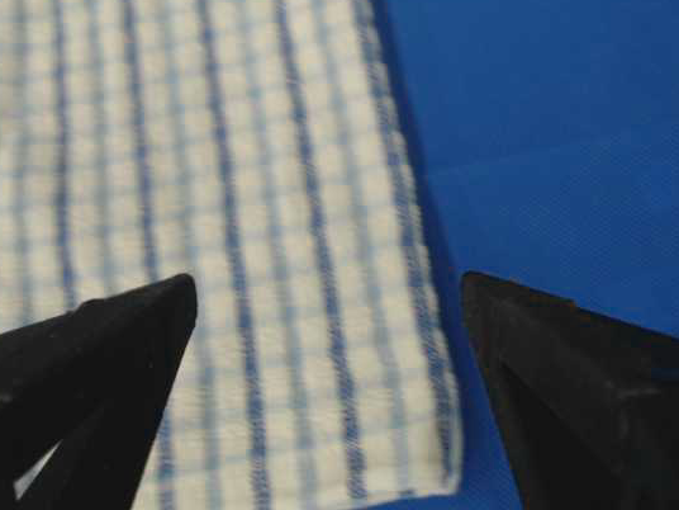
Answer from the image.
Q1. How far is the surface at 598,236 from me, looking through this camera?
A1. 242 millimetres.

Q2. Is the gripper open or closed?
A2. The gripper is open, with a wide gap between its two fingers.

Q3. The surface at 460,462 and the towel at 195,196: distance?
A3. 115 millimetres.

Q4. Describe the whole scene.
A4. A pale checked cloth with blue lines lies on a plain blue surface, with one of its corners near the bottom of the view. Two black gripper fingers reach in from the left and right sides, and nothing is held between them.

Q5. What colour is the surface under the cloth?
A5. The surface is blue.

